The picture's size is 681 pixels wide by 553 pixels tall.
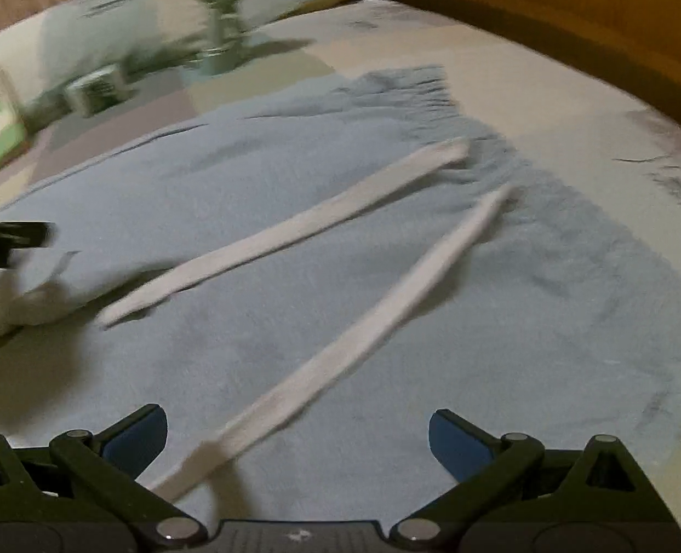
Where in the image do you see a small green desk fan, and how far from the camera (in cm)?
[218,10], 47.7 cm

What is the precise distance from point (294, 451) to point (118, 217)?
230 mm

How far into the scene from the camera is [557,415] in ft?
0.484

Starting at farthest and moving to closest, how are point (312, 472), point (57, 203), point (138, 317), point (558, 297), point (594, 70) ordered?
point (594, 70)
point (57, 203)
point (138, 317)
point (558, 297)
point (312, 472)

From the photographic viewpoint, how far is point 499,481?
7.1cm

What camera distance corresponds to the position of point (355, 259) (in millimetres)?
216

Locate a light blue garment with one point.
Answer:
[313,295]

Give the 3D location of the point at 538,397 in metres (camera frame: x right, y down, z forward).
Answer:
(0.086, 0.049, 0.154)

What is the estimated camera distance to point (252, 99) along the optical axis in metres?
0.420

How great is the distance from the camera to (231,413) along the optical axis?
168mm

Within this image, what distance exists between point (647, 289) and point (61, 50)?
2.782ft

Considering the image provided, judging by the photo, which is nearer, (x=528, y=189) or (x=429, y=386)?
(x=429, y=386)

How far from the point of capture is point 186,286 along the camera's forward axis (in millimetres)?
219

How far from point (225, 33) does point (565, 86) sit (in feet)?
1.500

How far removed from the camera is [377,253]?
21.6cm

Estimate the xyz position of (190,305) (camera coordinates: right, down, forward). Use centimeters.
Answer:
(-8.0, 1.5, 21.0)

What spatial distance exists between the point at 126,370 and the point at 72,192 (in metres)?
0.250

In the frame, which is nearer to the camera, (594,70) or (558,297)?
(558,297)

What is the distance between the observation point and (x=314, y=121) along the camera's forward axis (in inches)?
13.45
